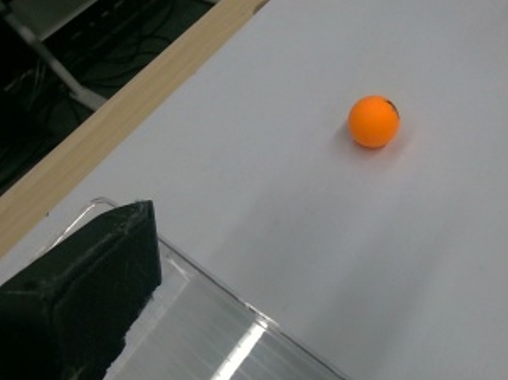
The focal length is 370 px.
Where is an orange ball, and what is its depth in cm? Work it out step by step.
Position in the image: (374, 113)
Endpoints: (374, 96), (374, 147)
Span in the image = 147 - 96 = 51 px
True span ≈ 3.9 cm
Distance = focal length · true span / span in the image = 370 · 3.9 / 51 = 28.3 cm
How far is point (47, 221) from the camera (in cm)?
34.2
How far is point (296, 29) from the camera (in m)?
0.418
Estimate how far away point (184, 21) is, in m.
1.683
